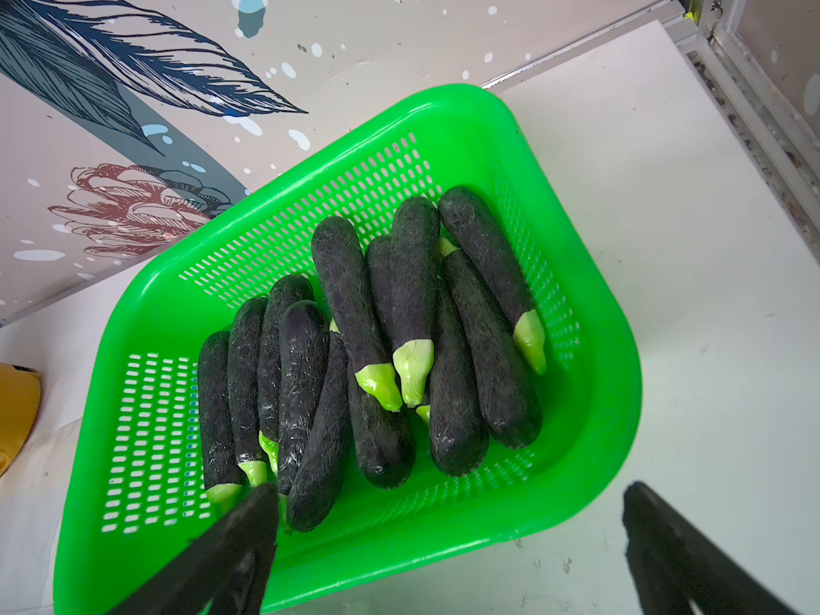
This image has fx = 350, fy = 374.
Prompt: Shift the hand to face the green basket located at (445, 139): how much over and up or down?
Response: left 0.3 inches / up 2.9 inches

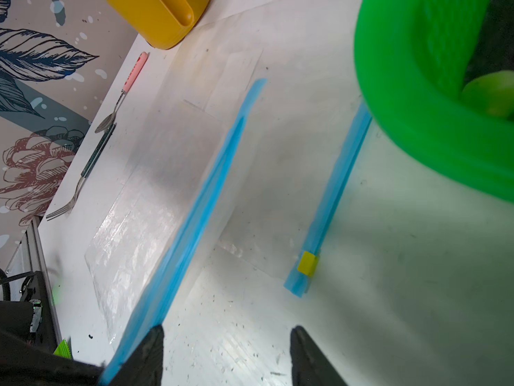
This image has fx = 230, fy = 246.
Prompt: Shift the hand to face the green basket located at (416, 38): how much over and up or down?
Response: right 2.7 inches / up 4.0 inches

